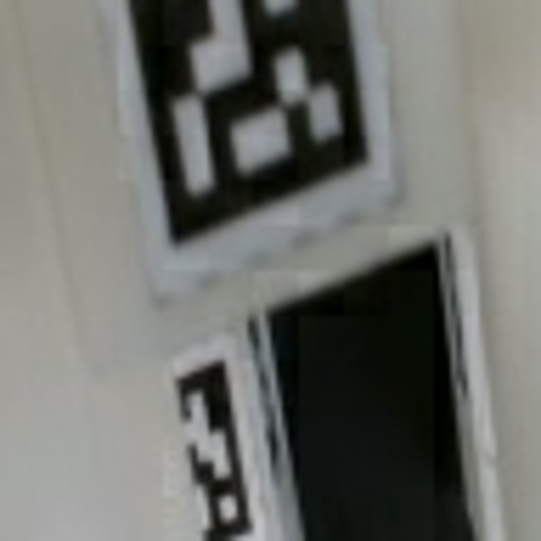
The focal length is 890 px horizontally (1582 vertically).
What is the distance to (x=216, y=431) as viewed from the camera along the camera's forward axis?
172 millimetres

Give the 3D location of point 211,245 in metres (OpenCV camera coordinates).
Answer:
(-0.006, -0.001, 0.091)

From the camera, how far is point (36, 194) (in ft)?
0.302

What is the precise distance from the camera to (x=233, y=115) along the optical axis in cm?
8.9

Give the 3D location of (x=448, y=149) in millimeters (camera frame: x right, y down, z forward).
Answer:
(17, -7, 87)

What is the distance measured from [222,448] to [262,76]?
90 mm

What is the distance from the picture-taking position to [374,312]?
190 mm

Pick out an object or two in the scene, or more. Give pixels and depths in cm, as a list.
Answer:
- large tag (239, 2): 8.7 cm

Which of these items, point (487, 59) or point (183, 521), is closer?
point (487, 59)

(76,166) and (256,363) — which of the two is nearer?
(76,166)

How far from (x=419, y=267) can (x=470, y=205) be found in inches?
3.99

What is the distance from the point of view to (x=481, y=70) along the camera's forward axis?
0.280ft

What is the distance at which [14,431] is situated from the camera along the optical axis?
97 mm

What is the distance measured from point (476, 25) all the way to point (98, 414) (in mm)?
45

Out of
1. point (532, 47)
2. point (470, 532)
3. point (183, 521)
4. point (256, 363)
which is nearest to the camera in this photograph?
point (532, 47)

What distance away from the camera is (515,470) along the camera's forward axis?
0.091 m

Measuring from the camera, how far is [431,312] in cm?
18.9
